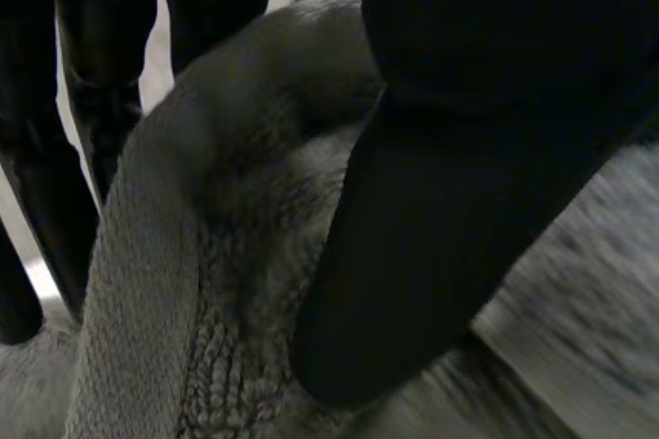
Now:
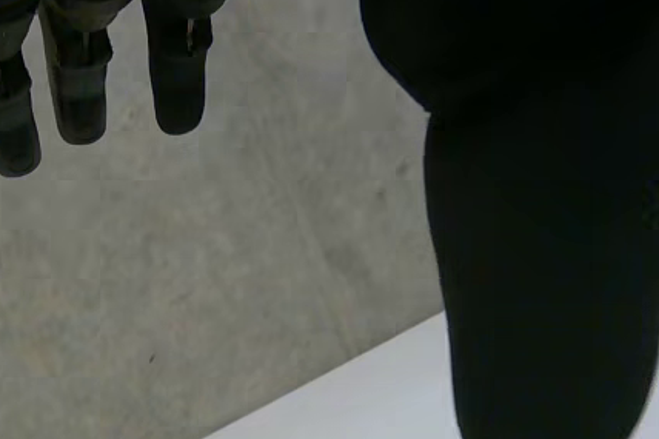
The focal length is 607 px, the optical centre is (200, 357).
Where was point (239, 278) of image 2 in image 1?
out of view
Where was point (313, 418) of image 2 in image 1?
out of view
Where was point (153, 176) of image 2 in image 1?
out of view
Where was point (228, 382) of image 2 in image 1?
out of view
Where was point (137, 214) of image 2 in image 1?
out of view
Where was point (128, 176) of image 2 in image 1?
out of view
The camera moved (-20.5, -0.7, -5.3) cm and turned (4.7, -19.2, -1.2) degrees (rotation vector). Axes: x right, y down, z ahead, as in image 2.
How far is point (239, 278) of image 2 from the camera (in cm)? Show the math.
Match in image 1: out of view, so can't triangulate
Depth by eye ~ 63.4 cm
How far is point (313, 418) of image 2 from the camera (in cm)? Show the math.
Match in image 1: out of view, so can't triangulate
Depth by eye ~ 55.8 cm
